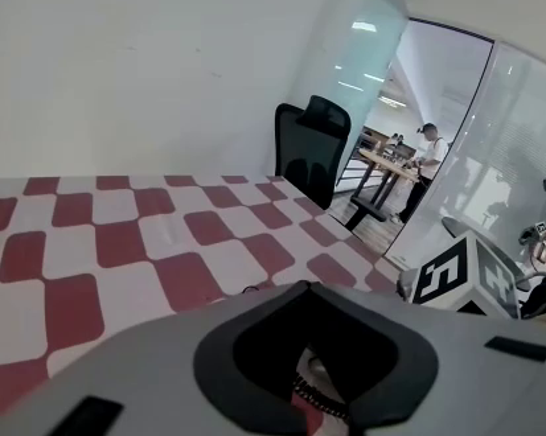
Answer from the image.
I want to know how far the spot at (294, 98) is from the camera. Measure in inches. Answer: about 45.0 inches
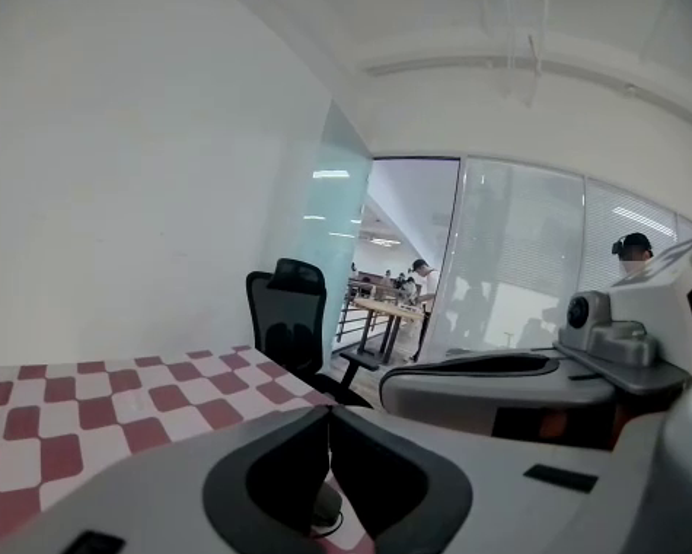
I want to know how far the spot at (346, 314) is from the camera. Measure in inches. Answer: about 124.1 inches
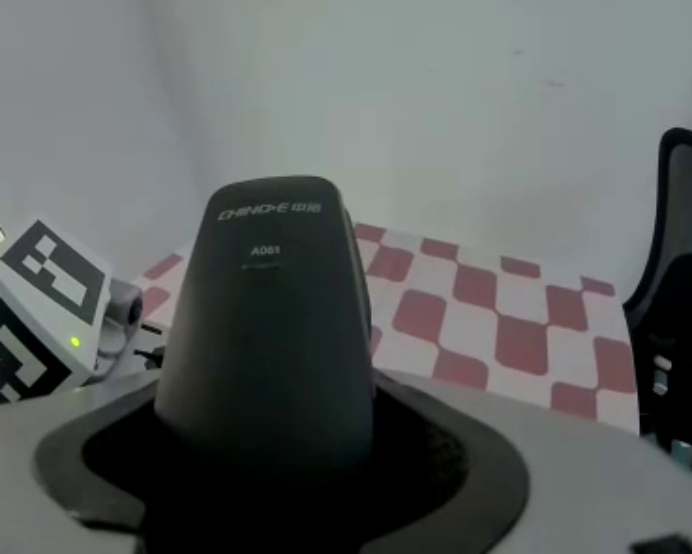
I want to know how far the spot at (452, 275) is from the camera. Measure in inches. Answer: about 18.3 inches
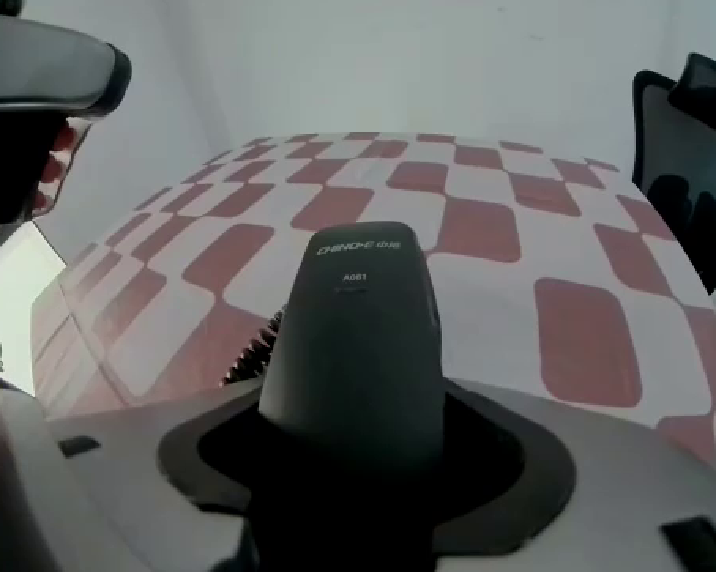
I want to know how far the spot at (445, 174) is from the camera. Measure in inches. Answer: about 9.8 inches
